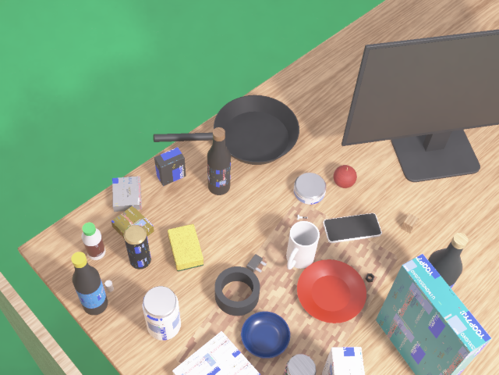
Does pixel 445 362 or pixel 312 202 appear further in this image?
pixel 312 202

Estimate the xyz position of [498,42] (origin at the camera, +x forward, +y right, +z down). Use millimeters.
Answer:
(1554, 574, -333)

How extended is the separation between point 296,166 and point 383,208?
262 millimetres

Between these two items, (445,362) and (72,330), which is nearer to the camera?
(445,362)

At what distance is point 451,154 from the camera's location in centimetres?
189.2

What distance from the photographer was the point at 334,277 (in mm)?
1671

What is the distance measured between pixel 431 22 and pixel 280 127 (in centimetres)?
68.6

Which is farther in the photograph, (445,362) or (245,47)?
(245,47)

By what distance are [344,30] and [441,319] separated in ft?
3.748

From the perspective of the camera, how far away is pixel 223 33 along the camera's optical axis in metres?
3.176

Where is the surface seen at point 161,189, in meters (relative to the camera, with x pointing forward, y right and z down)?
(1.804, -0.237, 0.005)

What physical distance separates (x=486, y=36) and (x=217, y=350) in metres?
0.936

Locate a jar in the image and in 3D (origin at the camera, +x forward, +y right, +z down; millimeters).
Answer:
[161, 312], at (1460, -190, 271)

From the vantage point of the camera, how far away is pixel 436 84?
1.638 m

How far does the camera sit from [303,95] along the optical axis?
2.009 m

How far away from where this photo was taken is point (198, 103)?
115.39 inches

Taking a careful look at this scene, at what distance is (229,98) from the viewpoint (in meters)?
2.955

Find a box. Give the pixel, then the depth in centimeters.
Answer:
(170, 166), 175.7 centimeters

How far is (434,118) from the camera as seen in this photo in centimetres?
175.2
